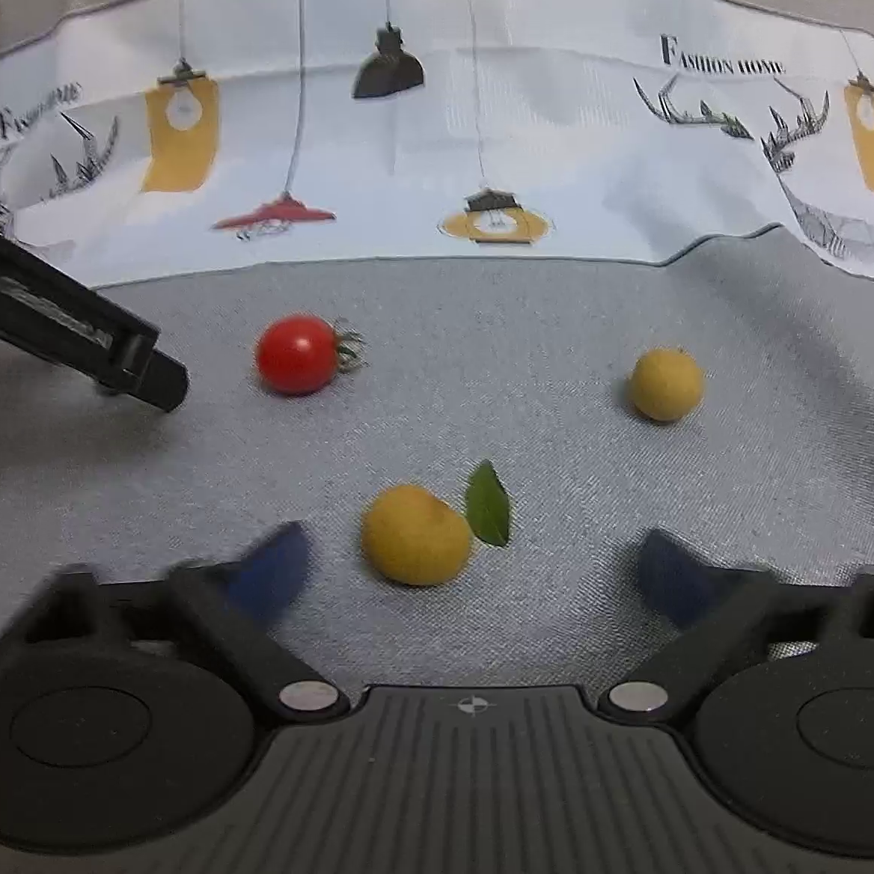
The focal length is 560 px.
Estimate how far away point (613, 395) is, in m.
0.206
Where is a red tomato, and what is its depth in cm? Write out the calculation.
Position in the image: (299, 349)
Edge pixels: (297, 314), (297, 393)
Size in pixels = 393 - 314 = 79 px
Actual size ≈ 3.0 cm
Distance = focal length * actual size / size in pixels = 560 * 3.0 / 79 = 21.3 cm
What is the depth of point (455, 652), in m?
0.131
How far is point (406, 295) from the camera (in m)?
0.254
